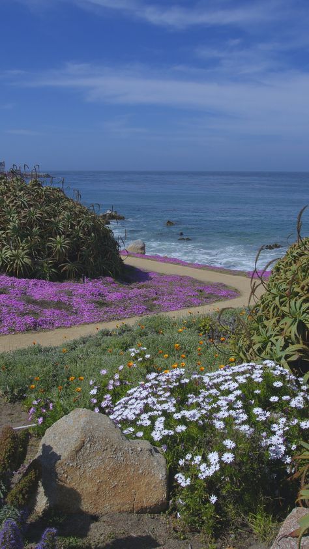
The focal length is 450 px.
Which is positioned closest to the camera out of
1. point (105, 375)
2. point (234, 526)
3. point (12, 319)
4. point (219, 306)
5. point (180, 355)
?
point (234, 526)

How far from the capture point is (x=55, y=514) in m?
3.24

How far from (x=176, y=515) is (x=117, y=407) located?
1.20 metres

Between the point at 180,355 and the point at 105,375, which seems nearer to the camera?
the point at 105,375

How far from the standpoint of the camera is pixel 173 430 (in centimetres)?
357

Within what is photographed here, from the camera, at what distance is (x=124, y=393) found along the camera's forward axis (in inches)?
193

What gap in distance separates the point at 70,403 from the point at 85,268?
9596mm

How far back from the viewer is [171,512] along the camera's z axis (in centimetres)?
331

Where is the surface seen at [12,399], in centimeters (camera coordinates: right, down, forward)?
(-179, 157, 571)

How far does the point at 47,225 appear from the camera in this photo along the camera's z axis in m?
14.2

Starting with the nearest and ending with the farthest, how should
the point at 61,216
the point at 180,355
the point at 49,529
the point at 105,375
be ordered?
the point at 49,529, the point at 105,375, the point at 180,355, the point at 61,216

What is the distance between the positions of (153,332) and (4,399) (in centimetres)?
336

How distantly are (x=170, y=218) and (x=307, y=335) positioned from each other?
44.7 m

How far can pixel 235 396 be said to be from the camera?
12.1ft

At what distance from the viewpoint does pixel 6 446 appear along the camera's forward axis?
2.62 m

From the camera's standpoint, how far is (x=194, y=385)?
4273 millimetres

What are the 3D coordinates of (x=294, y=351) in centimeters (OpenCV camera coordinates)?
(127, 70, 413)

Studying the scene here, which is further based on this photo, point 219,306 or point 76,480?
point 219,306

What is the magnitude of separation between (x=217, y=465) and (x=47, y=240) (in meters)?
11.9

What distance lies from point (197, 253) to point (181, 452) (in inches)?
1001

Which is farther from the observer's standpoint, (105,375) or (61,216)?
(61,216)

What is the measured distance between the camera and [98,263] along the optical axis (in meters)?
14.8

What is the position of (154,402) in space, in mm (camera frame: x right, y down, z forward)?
(-3, 1117, 3953)
